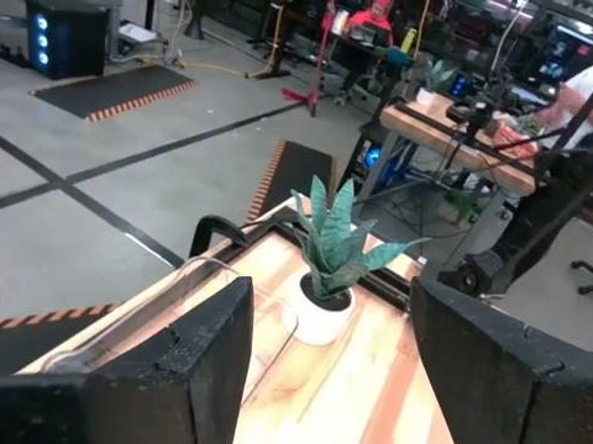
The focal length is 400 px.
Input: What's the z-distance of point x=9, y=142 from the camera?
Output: Roughly 2.31 m.
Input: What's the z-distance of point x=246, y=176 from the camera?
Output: Roughly 2.87 m.
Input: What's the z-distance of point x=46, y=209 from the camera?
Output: Roughly 1.97 m.
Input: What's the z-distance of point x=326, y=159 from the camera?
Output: Roughly 3.54 m.
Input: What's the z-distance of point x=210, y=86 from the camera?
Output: Roughly 4.21 m.
